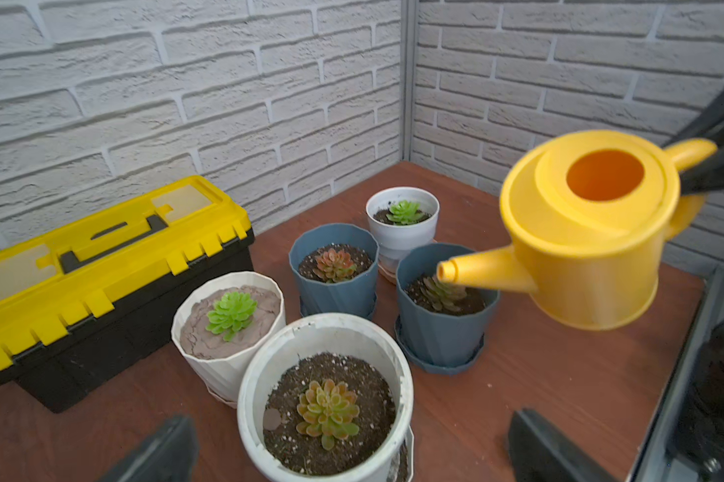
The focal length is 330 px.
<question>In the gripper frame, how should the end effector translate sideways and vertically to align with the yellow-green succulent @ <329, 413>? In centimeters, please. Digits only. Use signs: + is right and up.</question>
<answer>(-2.5, -20.3)</answer>
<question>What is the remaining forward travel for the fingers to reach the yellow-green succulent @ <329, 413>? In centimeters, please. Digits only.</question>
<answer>15.3</answer>
